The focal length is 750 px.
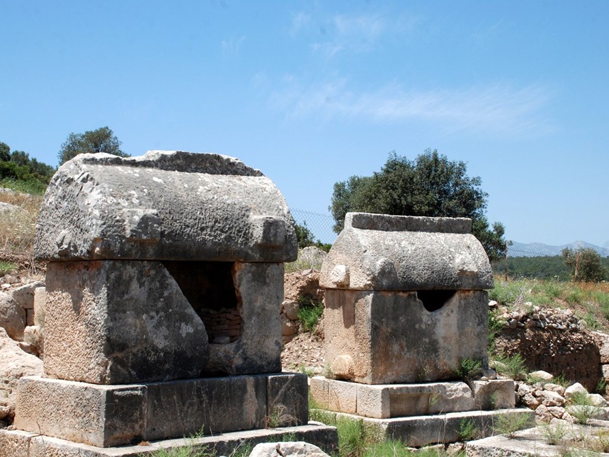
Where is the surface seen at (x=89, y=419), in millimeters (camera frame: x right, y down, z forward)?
(-1229, 1090, 4296)

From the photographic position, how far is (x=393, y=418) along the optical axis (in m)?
6.55

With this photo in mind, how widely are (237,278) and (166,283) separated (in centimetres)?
59

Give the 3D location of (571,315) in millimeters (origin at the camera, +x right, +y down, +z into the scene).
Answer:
(3944, 1279, 11082)

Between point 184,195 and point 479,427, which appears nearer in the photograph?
point 184,195

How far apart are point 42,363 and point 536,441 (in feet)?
12.8

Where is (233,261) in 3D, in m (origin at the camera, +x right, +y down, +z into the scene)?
(-0.48, 0.22, 5.08)

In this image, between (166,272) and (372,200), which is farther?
(372,200)

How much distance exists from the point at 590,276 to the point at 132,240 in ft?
84.5

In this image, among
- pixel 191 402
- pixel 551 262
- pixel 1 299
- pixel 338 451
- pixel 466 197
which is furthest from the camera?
pixel 551 262

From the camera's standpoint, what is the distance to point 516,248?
831 inches

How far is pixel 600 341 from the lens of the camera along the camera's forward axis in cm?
1145

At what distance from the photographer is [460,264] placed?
23.7 ft

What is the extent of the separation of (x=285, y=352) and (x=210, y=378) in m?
4.29

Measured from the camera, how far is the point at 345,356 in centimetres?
689

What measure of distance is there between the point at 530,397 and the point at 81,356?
496 cm

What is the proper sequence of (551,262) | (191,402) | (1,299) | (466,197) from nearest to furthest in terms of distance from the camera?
(191,402), (1,299), (466,197), (551,262)

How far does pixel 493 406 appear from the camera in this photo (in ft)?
23.9

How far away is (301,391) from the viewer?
525cm

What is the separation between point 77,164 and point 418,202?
557 inches

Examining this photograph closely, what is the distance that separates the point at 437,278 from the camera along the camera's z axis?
706cm

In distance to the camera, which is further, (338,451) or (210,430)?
(338,451)

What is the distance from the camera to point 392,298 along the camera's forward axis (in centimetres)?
681
